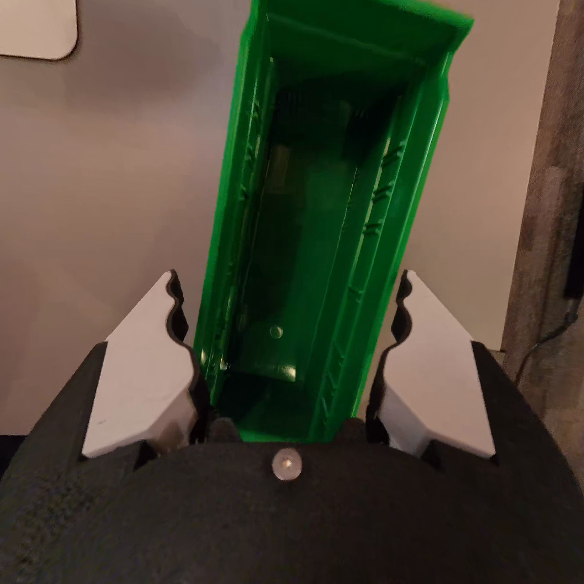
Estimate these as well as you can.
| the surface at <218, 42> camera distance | 280mm |
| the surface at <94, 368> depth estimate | 73mm |
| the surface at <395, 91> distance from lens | 181mm |
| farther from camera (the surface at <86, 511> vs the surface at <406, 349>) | The surface at <406, 349> |
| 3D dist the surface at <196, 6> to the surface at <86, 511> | 426mm |
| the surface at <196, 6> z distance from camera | 273mm |
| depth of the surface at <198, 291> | 320mm |
